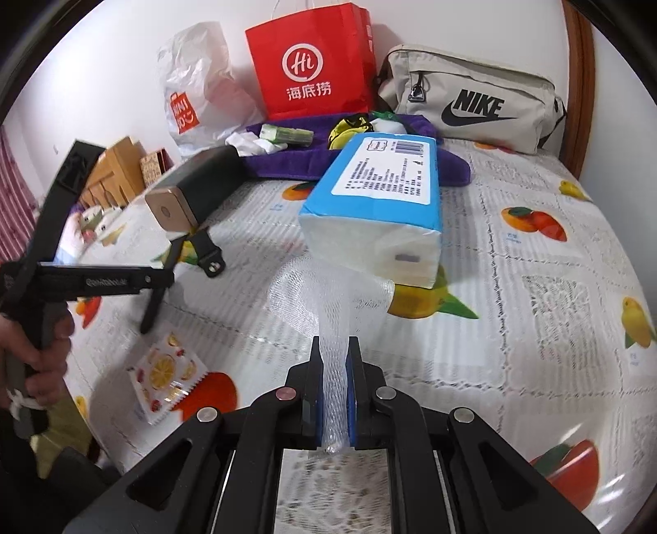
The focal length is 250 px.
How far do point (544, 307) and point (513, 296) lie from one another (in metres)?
0.03

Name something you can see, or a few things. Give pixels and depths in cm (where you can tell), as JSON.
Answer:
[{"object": "white Miniso bag", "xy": [197, 90], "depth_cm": 35.5}, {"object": "white foam net sleeve", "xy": [331, 296]}, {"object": "red paper bag", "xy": [312, 66], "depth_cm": 35.2}, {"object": "beige Nike bag", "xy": [472, 103], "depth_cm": 30.5}, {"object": "fruit-print sachet", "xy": [168, 374], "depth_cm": 14.7}, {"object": "blue tissue pack", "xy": [382, 193], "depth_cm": 15.3}]

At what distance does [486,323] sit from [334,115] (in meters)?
0.45

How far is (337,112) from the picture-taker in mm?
419

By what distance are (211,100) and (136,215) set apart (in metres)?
0.28

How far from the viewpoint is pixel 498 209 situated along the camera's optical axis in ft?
0.73

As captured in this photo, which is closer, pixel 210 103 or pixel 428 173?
pixel 428 173

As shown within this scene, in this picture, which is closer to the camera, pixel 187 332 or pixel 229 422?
pixel 229 422

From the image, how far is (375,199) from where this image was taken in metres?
0.15

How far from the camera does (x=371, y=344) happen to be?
5.84 inches

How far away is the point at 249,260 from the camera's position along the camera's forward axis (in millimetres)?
217

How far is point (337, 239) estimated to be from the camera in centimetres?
16.1

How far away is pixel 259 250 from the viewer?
224 millimetres

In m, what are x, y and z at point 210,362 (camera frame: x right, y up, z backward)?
(-0.085, -0.058, -0.153)

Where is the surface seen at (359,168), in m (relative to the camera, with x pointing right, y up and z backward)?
(0.019, 0.084, -0.179)

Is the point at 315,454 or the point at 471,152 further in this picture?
the point at 471,152

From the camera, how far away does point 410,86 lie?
350 millimetres

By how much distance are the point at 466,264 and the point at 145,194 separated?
0.37 metres
